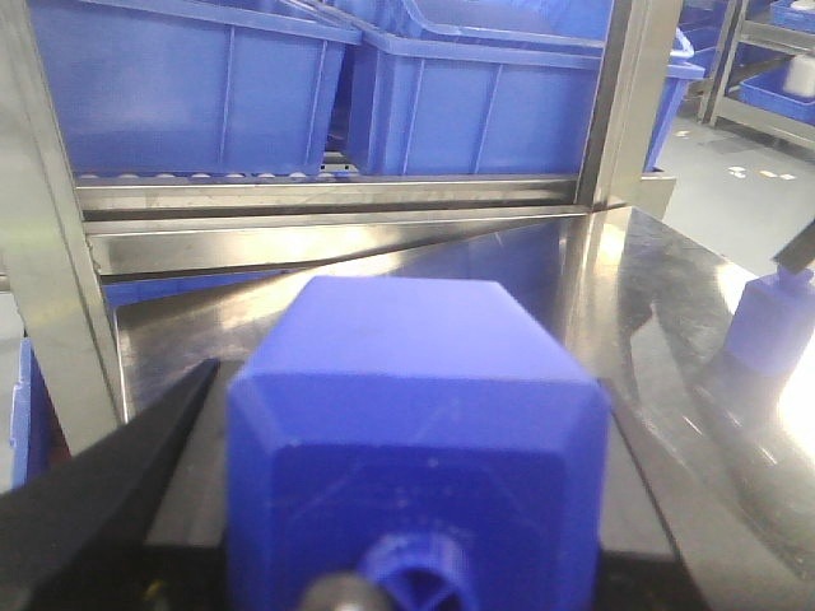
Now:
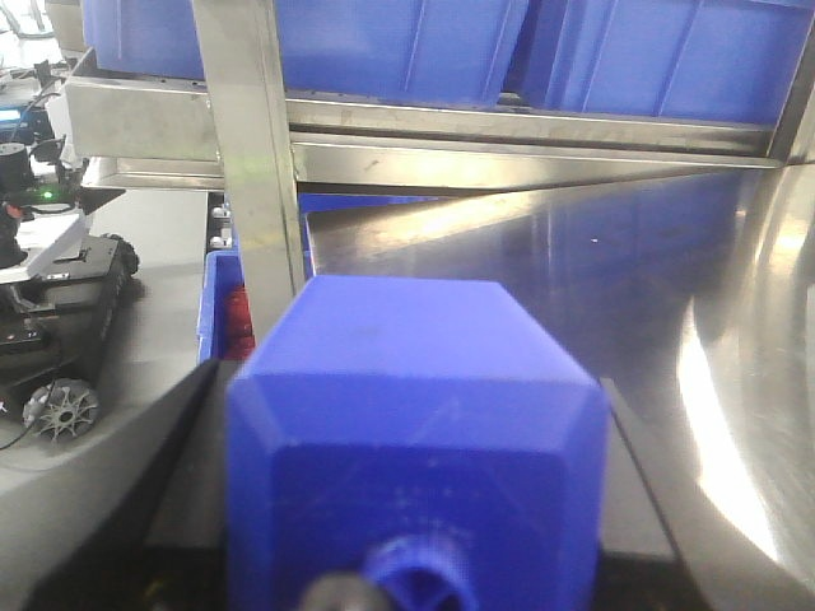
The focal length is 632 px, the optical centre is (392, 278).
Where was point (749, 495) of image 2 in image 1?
hidden
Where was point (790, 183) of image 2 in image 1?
[597, 231]
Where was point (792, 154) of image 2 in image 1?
[596, 200]
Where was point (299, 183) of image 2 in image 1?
[102, 277]
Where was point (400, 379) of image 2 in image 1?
moved
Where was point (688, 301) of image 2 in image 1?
hidden
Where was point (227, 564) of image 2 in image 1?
on the gripper
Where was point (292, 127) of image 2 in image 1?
[87, 215]
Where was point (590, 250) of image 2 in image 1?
hidden
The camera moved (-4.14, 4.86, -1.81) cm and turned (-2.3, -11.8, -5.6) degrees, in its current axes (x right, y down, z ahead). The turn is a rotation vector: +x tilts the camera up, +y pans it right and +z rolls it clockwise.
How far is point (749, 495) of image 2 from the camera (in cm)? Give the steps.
In image 1: hidden, so can't triangulate
Depth by eye ≈ 34.7 cm
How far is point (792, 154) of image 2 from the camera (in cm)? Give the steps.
In image 1: (596, 200)
Lens distortion: small
Corrected for the turn = (596, 200) rotated by (2.3, 11.8, 5.6) degrees = (763, 194)
Disparity in y = 194 − 154 = 40 px
Pixels from centre = 194 − 278 = -84 px
Depth = (focal length × move down − pixels from centre × move ahead) ÷ disparity = (632 × 4.86 − (-84) × (-1.81)) ÷ 40 = (3071.52 − 152.04) ÷ 40 = 2919.48 ÷ 40 = 73.0 cm
